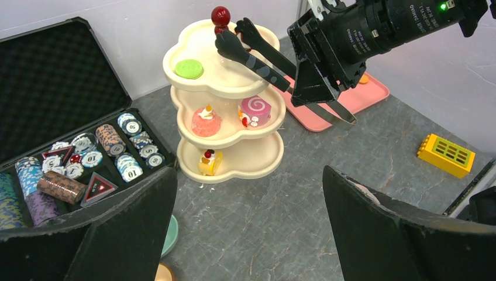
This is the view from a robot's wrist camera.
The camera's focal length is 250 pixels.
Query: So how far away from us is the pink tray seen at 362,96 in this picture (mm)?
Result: about 729 mm
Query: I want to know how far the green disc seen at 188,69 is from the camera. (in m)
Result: about 0.404 m
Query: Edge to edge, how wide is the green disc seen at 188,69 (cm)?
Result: about 4.4 cm
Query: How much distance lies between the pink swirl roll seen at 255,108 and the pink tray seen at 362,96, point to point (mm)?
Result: about 408 mm
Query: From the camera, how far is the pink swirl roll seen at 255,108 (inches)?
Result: about 18.7 in
